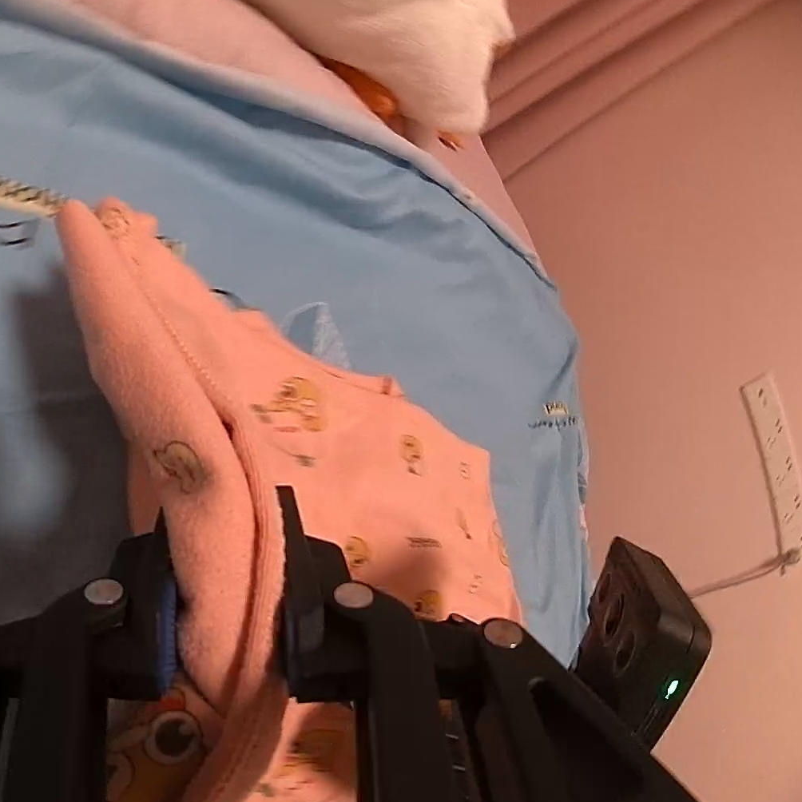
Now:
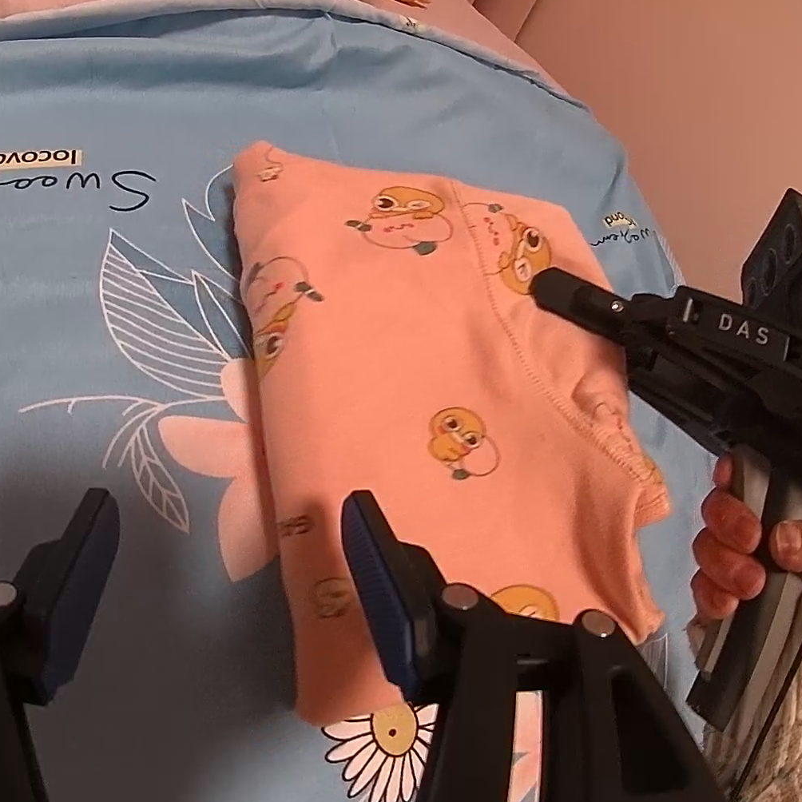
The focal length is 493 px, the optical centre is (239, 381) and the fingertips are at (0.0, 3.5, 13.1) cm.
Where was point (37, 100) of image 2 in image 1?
[135, 151]
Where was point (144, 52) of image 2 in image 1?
[259, 151]
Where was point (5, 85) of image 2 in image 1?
[109, 118]
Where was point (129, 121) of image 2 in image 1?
[221, 219]
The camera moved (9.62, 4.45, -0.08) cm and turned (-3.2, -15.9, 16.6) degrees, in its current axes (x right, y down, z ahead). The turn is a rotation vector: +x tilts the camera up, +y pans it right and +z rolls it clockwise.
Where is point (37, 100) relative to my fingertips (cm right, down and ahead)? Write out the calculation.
In image 1: (135, 151)
Lens distortion: too large to triangulate
Depth ≈ 23.5 cm
Right of the camera ≈ -11.7 cm
Down from the camera ≈ -16.4 cm
Offset = (right, down, depth) - fingertips = (-11.7, -16.4, 23.5) - (0.0, 3.5, 13.1) = (-11.7, -19.9, 10.4) cm
Between the fingers? no
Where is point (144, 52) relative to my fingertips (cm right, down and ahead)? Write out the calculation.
In image 1: (259, 151)
Lens distortion: too large to triangulate
Depth ≈ 24.6 cm
Right of the camera ≈ -5.8 cm
Down from the camera ≈ -20.0 cm
Offset = (right, down, depth) - fingertips = (-5.8, -20.0, 24.6) - (0.0, 3.5, 13.1) = (-5.8, -23.5, 11.5) cm
Between the fingers? no
